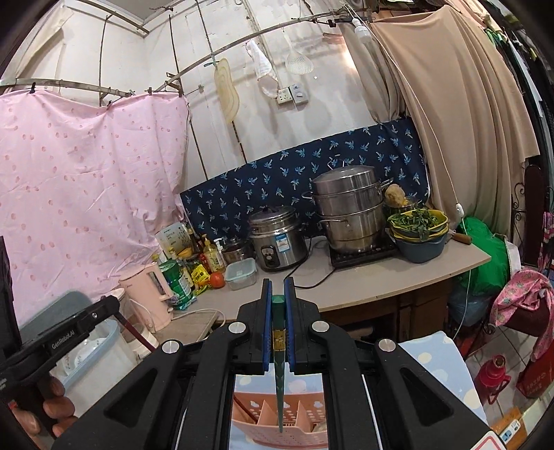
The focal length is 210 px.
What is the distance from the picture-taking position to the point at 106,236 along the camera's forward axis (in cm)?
68.2

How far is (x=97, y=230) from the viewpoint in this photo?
0.641 m

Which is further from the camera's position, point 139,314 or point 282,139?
point 282,139

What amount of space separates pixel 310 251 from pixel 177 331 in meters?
0.744

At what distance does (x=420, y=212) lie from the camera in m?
0.609

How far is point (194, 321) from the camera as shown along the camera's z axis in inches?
27.91

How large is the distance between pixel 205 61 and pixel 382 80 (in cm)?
103.2

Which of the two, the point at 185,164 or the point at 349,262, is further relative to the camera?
the point at 185,164

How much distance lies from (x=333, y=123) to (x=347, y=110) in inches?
4.80

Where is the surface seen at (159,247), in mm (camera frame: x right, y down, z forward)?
(-675, 85, 1078)

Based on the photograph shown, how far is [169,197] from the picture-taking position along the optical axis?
1136 mm

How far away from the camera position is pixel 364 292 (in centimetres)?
64.4

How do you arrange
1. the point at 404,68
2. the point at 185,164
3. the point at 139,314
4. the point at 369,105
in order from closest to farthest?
the point at 139,314 → the point at 404,68 → the point at 369,105 → the point at 185,164

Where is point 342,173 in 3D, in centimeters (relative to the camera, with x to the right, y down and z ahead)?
(23.4, -21.5, 74.6)

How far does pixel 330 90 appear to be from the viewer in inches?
40.71

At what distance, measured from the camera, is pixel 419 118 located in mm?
775

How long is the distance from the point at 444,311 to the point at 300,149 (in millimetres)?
1080

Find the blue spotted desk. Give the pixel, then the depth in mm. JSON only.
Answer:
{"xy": [440, 360], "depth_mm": 315}
